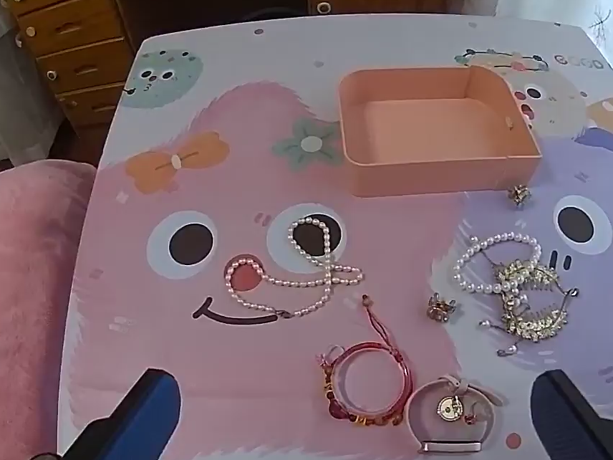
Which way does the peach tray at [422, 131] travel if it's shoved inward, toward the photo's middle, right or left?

Left

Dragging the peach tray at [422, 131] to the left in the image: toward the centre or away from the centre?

Toward the centre

